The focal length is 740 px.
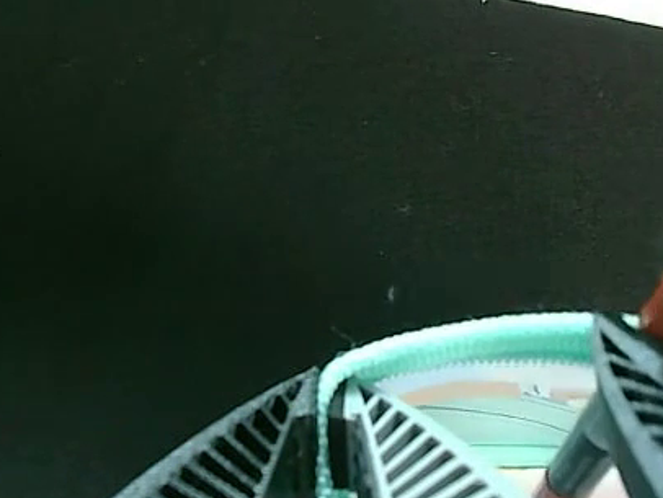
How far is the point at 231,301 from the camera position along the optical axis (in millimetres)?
287

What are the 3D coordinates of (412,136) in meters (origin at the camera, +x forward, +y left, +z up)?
(0.298, -0.032, 0.045)

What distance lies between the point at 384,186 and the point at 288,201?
0.038m

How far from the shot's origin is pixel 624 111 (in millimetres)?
305

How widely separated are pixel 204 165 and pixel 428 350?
0.172 m

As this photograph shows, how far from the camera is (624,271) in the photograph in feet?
0.963

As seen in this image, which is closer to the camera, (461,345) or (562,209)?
(461,345)

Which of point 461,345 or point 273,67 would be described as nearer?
point 461,345

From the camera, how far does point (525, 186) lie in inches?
11.70

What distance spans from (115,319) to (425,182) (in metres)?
0.130

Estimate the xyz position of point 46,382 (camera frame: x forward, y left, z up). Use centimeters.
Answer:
(27.8, 10.4, -4.9)

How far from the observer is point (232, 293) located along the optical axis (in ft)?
0.944

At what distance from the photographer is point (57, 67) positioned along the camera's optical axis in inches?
11.83

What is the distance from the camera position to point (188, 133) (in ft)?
0.968

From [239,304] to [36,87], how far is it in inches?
4.55

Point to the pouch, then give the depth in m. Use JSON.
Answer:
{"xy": [443, 342], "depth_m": 0.144}

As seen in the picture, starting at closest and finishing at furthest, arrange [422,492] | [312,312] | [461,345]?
[422,492] < [461,345] < [312,312]

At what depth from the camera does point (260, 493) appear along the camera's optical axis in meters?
0.102
